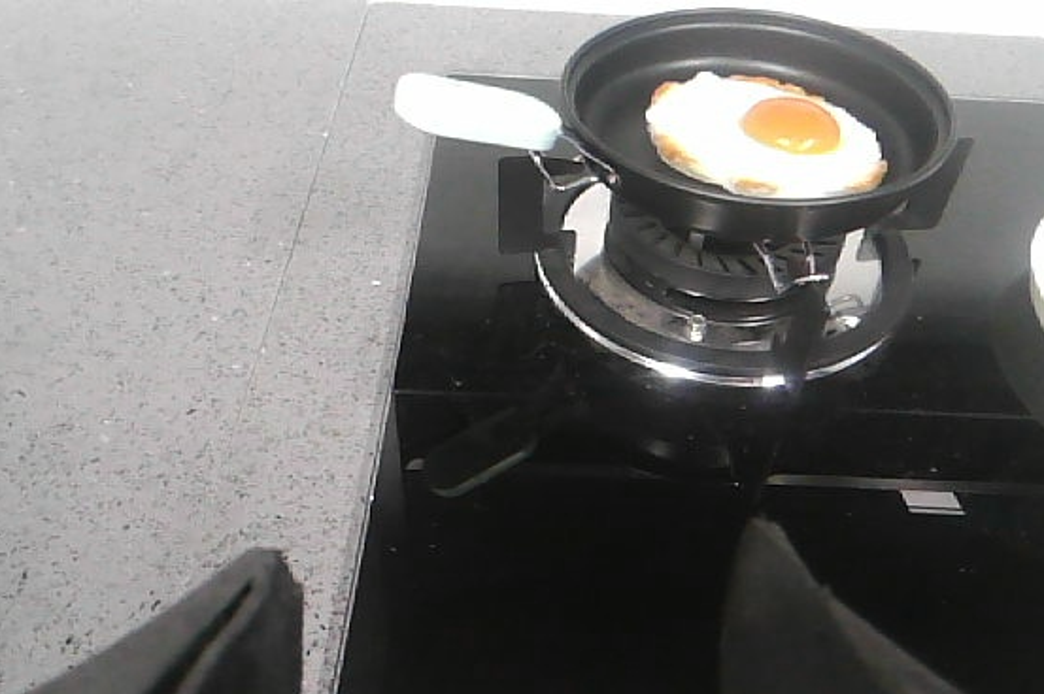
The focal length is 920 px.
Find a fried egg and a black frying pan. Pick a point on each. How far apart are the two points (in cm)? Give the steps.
Fried egg: pixel (742, 132), depth ~ 39.7 cm
Black frying pan: pixel (842, 65), depth ~ 43.7 cm
Gap across the image ~ 7.0 cm
Depth gap = 43.7 - 39.7 = 4.0 cm
Straight-line distance = sqrt(gap across the image**2 + depth gap**2) = sqrt(7.0**2 + 4.0**2) = 8.1 cm
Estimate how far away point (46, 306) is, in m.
0.423
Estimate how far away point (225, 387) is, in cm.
39.3
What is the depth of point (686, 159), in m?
0.382
